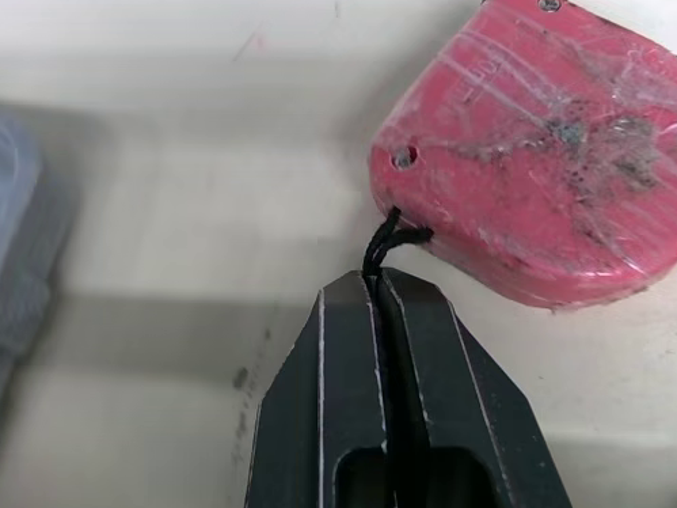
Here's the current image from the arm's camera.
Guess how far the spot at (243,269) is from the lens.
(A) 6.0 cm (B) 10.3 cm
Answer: (B) 10.3 cm
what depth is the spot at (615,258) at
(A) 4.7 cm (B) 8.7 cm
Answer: (B) 8.7 cm
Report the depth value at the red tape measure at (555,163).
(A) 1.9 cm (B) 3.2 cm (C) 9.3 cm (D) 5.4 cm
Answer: (C) 9.3 cm
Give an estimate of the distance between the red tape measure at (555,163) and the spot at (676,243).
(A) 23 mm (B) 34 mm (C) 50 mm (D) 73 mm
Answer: (A) 23 mm
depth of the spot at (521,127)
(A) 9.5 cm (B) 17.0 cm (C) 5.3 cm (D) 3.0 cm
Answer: (A) 9.5 cm
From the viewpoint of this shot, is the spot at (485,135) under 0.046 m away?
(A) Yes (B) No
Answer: (B) No
